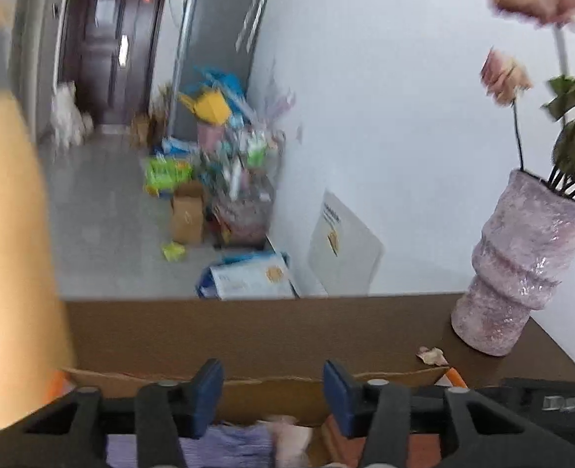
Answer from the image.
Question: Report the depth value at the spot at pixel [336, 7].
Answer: Approximately 1412 millimetres.

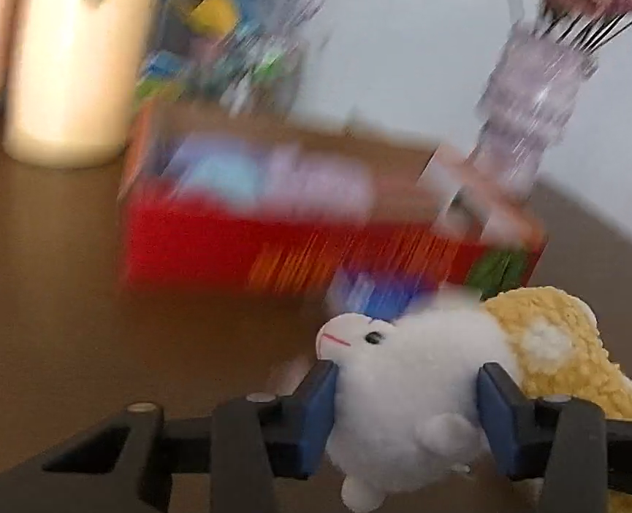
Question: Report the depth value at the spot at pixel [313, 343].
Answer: Approximately 351 millimetres.

